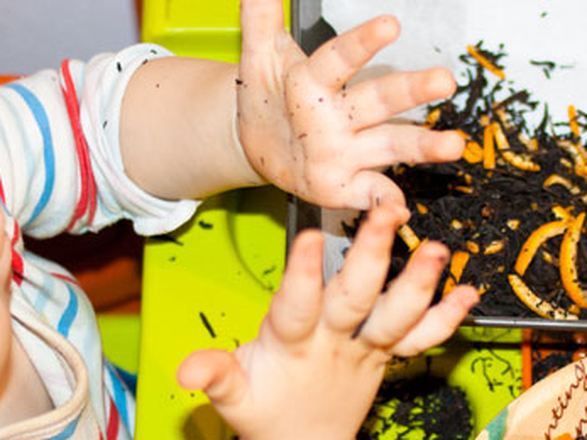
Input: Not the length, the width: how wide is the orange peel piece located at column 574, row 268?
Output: 8 millimeters
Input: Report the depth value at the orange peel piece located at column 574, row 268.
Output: 697 millimeters
